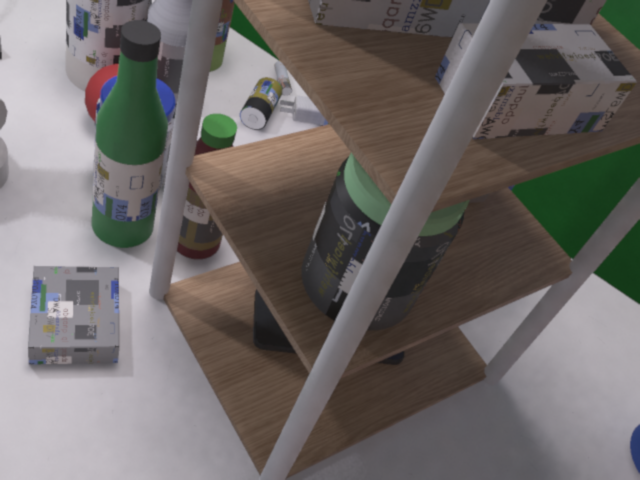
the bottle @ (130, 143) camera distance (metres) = 0.643
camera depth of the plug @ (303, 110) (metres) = 0.913
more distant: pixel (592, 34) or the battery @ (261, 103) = battery @ (261, 103)
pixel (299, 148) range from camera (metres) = 0.636
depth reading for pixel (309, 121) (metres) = 0.927
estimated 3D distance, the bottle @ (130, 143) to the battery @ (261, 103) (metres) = 0.267
